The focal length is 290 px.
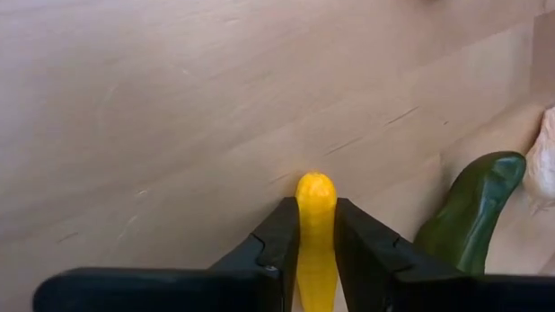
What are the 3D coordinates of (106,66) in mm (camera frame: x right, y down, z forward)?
(-39, -20, 66)

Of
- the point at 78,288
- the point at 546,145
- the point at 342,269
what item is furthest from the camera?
the point at 546,145

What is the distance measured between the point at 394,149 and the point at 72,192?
4.31 inches

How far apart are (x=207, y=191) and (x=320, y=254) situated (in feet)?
0.139

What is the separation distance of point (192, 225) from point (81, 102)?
0.138ft

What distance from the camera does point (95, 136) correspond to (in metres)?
0.068

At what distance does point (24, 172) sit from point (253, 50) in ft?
0.205

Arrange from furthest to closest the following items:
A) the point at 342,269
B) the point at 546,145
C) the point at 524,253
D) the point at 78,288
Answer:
the point at 524,253
the point at 546,145
the point at 342,269
the point at 78,288

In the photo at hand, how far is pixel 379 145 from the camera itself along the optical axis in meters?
0.114

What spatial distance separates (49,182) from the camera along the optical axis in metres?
0.066

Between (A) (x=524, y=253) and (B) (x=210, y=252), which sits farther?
(A) (x=524, y=253)

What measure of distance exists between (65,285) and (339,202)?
7.5cm

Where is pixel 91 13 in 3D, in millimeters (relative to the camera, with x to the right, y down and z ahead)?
(-40, -31, 63)

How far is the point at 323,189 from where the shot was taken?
0.095 m

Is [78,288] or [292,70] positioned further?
[292,70]

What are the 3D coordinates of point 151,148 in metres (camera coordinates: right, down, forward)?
(-0.032, -0.002, 0.075)

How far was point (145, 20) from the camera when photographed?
6.8 centimetres

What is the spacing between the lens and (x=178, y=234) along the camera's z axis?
0.272 feet

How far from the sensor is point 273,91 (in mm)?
88

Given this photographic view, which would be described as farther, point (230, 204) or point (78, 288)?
point (230, 204)

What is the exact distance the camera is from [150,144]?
0.074m

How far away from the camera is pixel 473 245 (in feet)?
0.432
